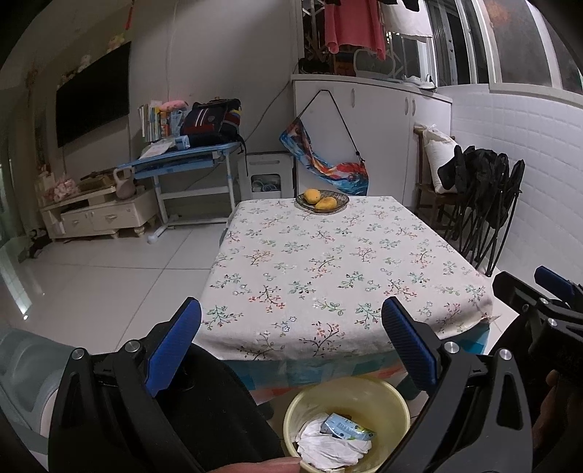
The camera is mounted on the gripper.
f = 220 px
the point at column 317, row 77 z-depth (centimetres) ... 111.4
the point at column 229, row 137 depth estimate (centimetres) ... 114.0
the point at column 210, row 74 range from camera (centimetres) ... 125.6
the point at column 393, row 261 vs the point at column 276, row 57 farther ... point at column 276, row 57
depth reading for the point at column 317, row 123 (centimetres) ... 126.0
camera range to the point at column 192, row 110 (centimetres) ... 109.9
